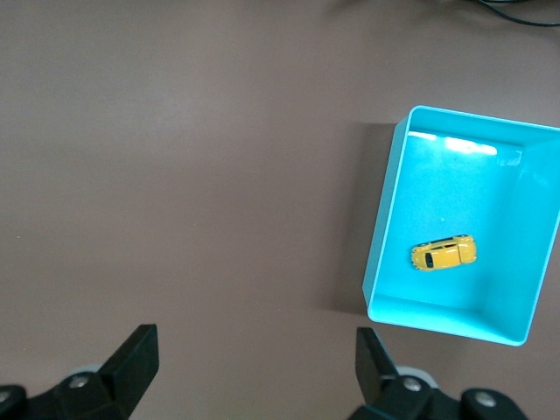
- Order the bin at pixel (382, 236) and the spot at (151, 94) by distance to the camera: which is closest?
[A] the spot at (151, 94)
[B] the bin at pixel (382, 236)
- B
- distance from camera to the spot at (340, 289)?
[A] 607 millimeters
[B] 138 millimeters
[C] 290 millimeters
[D] 1271 millimeters
- A
- Depth estimate for the spot at (198, 197), please.
[A] 336 millimeters
[B] 188 millimeters
[C] 600 millimeters
[D] 106 millimeters
- C
- Please compute the straight-line distance between the spot at (340, 289) and the bin at pixel (382, 236).
[A] 156 millimeters
[B] 299 millimeters
[C] 81 millimeters
[D] 42 millimeters
- A
- What depth does the camera see the spot at (490, 150) at?
[A] 193 millimeters
[B] 567 millimeters
[C] 331 millimeters
- B
